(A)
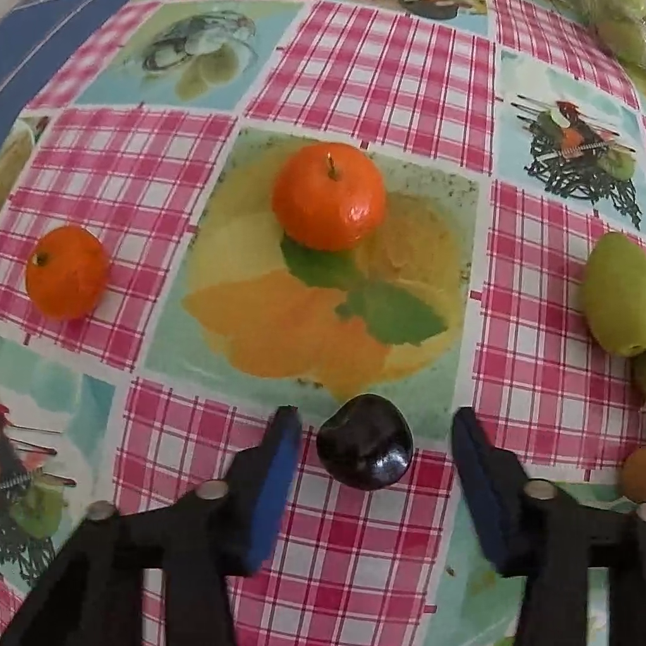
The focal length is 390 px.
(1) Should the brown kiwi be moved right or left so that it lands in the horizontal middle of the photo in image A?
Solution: Left
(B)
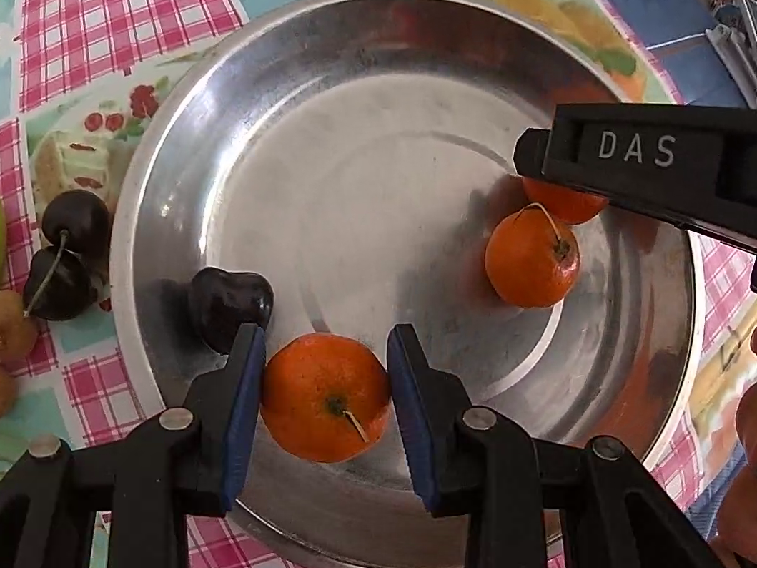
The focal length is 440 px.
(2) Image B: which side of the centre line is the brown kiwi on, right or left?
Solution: Left
